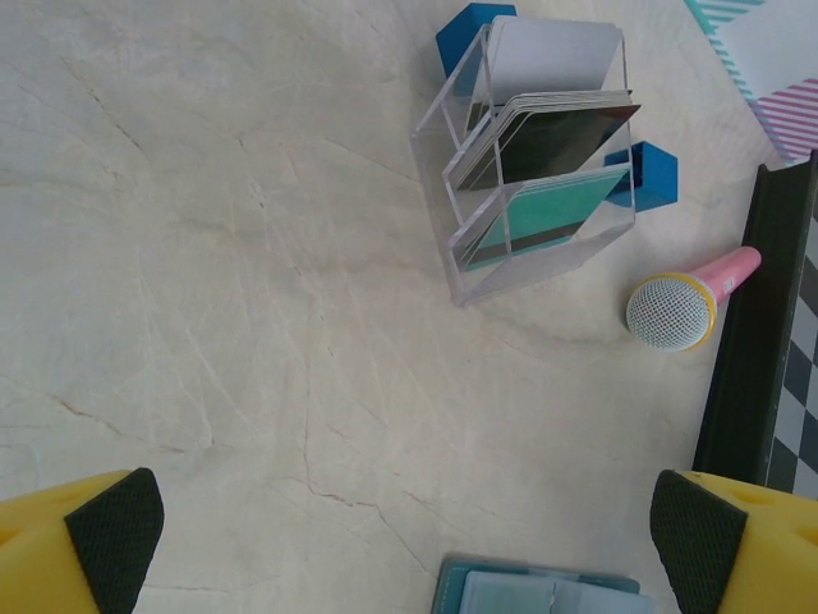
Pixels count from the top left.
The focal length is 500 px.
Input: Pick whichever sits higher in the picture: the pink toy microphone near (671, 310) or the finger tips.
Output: The pink toy microphone near (671, 310).
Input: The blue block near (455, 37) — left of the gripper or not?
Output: No.
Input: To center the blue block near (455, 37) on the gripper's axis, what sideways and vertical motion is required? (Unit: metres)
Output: Right: 0.028 metres / up: 0.085 metres.
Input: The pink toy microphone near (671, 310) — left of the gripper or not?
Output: No.
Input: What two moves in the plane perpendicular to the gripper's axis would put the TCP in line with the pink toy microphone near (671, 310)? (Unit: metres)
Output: Right: 0.166 metres / down: 0.063 metres.
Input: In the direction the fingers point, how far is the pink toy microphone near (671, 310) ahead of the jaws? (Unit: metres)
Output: About 0.207 metres.
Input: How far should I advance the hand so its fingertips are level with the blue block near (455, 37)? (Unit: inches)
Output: About 9.2 inches.
